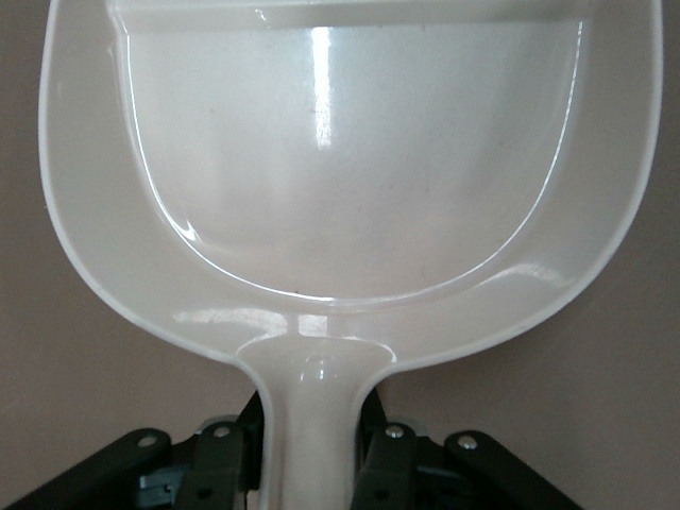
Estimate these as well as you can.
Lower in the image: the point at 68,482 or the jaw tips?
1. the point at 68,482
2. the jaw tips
1
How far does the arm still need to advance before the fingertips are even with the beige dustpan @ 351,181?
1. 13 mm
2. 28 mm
2
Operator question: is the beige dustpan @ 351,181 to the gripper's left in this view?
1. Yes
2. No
2
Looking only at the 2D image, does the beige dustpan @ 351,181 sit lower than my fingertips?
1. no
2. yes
1
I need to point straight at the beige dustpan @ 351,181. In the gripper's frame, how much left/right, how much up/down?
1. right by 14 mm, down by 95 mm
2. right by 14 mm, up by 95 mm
2
